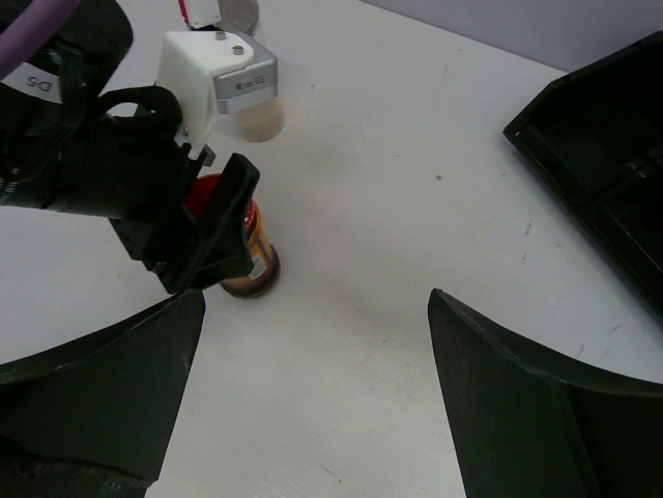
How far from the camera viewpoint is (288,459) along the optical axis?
1.211 ft

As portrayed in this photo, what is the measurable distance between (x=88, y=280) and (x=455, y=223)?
1.351 ft

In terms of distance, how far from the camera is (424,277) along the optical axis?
424mm

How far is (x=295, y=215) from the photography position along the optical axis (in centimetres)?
46.2

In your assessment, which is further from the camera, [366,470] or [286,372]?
[286,372]

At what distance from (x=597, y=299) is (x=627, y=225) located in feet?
0.252

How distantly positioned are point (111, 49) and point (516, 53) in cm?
52.7

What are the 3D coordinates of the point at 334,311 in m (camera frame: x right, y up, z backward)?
(0.002, -0.058, -0.417)

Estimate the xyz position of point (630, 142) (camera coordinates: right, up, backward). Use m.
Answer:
(0.345, 0.130, -0.464)

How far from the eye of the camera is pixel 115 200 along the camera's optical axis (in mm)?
225

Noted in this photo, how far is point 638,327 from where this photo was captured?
39.0cm

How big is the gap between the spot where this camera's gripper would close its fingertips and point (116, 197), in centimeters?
14.4

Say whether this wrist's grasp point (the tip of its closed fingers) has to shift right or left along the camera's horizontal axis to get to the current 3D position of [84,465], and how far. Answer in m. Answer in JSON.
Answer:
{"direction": "left", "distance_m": 0.044}

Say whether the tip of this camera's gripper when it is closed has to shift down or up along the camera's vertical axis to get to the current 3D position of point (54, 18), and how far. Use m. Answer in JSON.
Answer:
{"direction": "up", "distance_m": 0.098}

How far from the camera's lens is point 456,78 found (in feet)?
1.699

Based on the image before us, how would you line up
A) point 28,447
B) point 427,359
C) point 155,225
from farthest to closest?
point 427,359, point 155,225, point 28,447

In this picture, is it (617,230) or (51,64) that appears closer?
(51,64)

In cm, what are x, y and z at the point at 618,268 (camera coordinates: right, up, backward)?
(28.5, -1.3, -39.8)

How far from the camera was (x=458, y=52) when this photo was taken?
533mm

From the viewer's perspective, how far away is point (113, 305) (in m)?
0.436

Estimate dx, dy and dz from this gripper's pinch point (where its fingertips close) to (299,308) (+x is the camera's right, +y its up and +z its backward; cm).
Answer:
(-2.7, -3.9, -27.1)

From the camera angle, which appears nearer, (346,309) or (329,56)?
(346,309)

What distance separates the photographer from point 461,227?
17.38 inches

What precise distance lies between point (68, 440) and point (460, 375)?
3.70 inches

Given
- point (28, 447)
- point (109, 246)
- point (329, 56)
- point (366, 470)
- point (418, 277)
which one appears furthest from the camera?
point (329, 56)

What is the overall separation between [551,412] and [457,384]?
0.166ft

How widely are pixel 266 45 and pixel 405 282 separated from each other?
0.389 m
